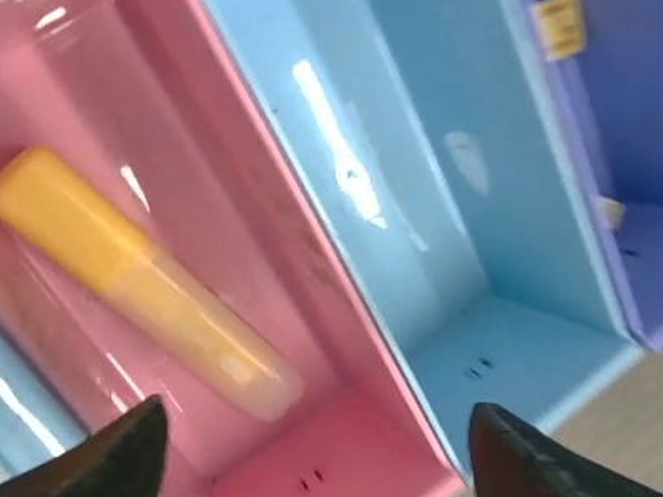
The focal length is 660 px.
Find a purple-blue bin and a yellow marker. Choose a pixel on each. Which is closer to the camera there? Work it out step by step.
Purple-blue bin: at (657, 103), depth ≈ 23.9 cm
Yellow marker: at (40, 195), depth ≈ 18.2 cm
Comparison: 18.2 < 23.9
Closer: yellow marker
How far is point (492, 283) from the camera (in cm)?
26.8
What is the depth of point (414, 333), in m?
0.265
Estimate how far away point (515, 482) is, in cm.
11.4
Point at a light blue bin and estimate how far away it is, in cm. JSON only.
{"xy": [373, 40], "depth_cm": 22.6}
